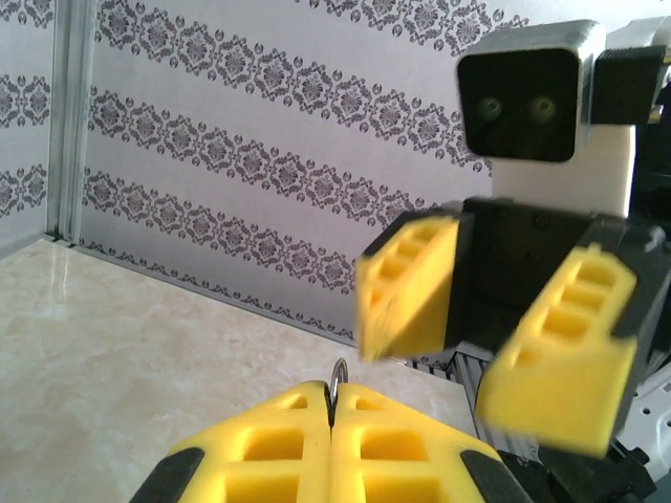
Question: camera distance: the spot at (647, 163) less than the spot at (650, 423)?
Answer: yes

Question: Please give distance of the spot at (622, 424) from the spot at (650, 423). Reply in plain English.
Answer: Best guess: 34 cm.

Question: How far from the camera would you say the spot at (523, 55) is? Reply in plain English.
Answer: 13 cm or so.

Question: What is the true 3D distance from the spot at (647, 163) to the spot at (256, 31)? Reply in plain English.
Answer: The distance is about 54 cm.

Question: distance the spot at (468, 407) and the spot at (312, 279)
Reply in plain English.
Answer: Looks like 32 cm.

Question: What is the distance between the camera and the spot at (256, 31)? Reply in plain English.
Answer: Maybe 58 cm.

